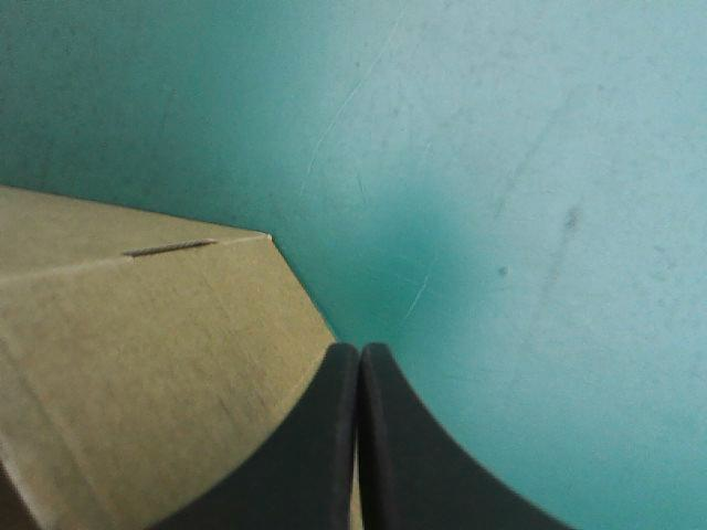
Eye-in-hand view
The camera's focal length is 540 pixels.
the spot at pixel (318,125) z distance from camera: 9.9 inches.
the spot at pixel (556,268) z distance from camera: 9.7 inches.
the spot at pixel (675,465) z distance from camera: 9.7 inches.
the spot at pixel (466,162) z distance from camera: 9.7 inches.
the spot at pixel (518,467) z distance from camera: 10.0 inches.
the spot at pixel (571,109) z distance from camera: 9.4 inches.
